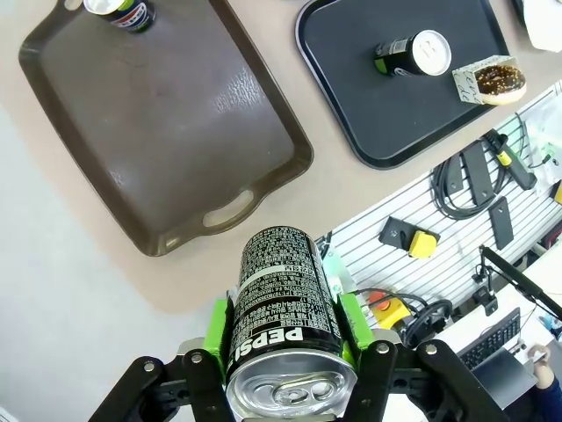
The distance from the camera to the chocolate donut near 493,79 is 35.6cm.
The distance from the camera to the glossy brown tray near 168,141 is 39.7cm.
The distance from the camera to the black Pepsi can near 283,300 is 12.0cm.
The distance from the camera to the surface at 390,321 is 69.8cm.
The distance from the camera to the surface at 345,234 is 66.1cm.
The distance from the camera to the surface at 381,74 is 39.8cm.
